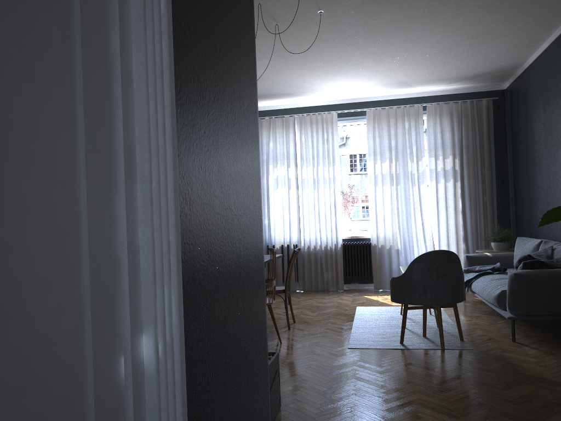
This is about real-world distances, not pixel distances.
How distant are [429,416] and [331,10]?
350cm

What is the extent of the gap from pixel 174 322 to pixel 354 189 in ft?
22.0

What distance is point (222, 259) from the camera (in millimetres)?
1640

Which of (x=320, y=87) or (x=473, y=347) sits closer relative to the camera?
(x=473, y=347)

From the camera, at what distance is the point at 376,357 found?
12.4 feet

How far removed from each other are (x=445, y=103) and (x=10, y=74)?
7264mm

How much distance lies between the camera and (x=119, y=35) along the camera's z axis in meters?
1.03

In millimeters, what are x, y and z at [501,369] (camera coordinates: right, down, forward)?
(1533, 1050, 3369)

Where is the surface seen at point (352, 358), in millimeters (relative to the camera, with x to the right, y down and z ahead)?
(564, 1095, 3803)

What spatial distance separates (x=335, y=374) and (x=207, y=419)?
2134mm

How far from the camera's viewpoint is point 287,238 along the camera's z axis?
7.75 meters

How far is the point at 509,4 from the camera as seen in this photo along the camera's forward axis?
4453 millimetres

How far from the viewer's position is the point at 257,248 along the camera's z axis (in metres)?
2.12

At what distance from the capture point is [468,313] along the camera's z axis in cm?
538

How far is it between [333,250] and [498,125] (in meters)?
3.08

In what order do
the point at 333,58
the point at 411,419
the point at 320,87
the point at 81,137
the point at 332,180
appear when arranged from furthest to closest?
the point at 332,180
the point at 320,87
the point at 333,58
the point at 411,419
the point at 81,137

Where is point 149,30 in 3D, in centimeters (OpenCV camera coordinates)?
(-29, -42, 109)

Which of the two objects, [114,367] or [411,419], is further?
[411,419]

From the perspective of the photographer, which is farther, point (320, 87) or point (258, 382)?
point (320, 87)

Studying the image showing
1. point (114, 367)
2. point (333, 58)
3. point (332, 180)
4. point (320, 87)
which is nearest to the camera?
point (114, 367)

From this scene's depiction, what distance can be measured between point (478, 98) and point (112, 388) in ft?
24.6

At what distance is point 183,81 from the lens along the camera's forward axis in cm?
136

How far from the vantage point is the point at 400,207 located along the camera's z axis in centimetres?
732
